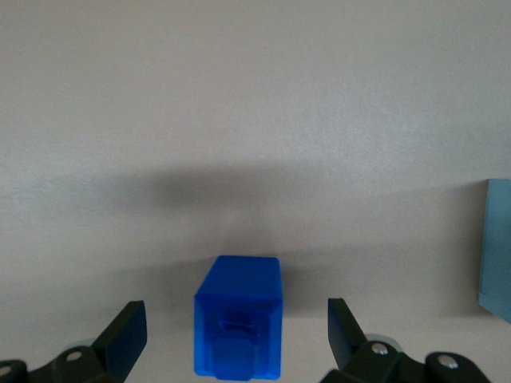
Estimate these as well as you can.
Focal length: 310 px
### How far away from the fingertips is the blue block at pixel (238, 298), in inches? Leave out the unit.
0.1

